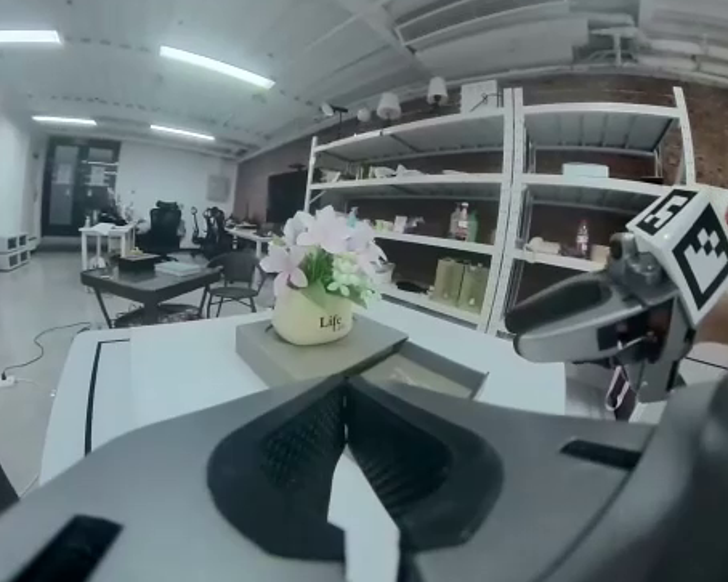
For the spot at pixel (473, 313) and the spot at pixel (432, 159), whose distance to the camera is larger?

spot at pixel (432, 159)

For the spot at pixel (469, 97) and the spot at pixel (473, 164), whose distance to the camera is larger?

spot at pixel (473, 164)

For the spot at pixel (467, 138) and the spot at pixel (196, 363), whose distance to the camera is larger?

spot at pixel (467, 138)

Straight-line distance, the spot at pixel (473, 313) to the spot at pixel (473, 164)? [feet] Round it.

4

